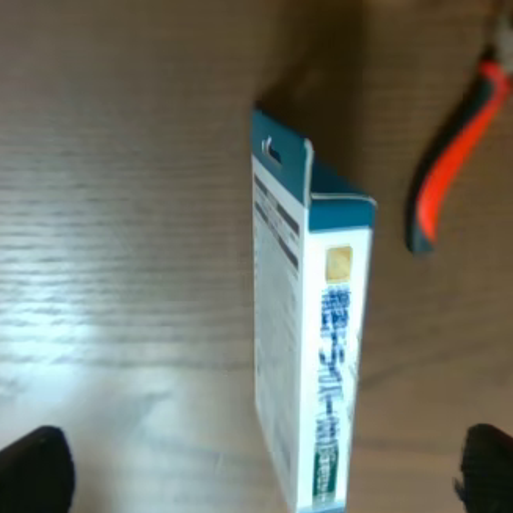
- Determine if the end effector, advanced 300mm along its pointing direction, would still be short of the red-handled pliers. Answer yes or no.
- No.
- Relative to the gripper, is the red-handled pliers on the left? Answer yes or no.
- No.
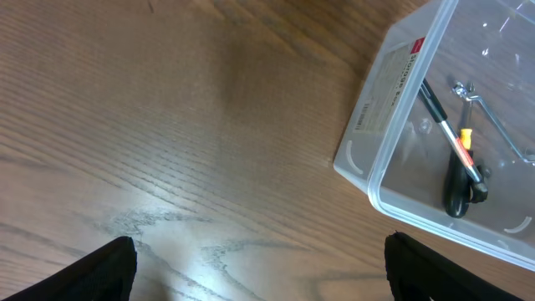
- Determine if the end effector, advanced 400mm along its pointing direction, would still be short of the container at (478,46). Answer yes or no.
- No.
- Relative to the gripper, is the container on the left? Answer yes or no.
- No.
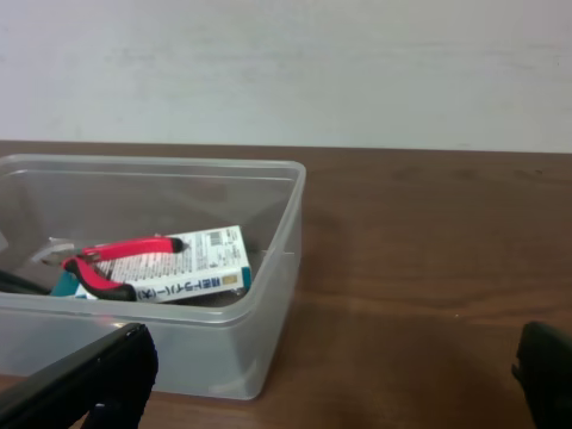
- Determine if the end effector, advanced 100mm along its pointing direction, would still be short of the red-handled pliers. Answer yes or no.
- Yes.
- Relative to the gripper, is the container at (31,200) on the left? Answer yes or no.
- Yes.
